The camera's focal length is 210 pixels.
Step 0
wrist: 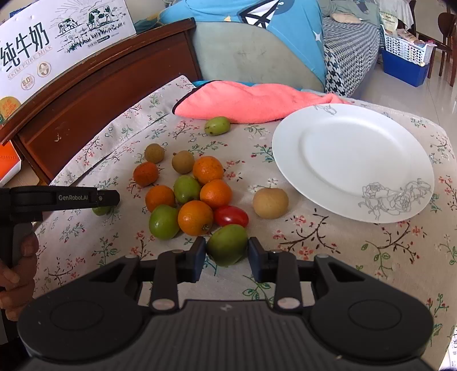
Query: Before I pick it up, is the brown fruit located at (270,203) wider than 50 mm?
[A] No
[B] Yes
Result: [A] No
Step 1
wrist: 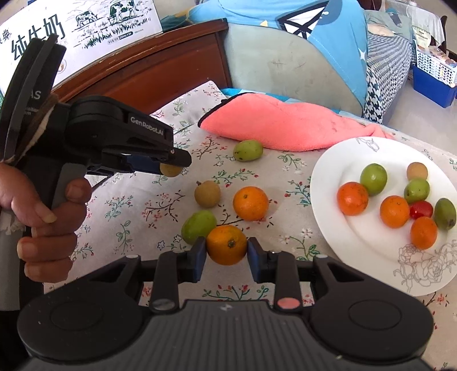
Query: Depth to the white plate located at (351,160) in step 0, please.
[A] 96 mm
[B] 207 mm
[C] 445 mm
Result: [B] 207 mm
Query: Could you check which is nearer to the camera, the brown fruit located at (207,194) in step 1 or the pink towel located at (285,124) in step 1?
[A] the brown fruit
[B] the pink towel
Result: [A] the brown fruit
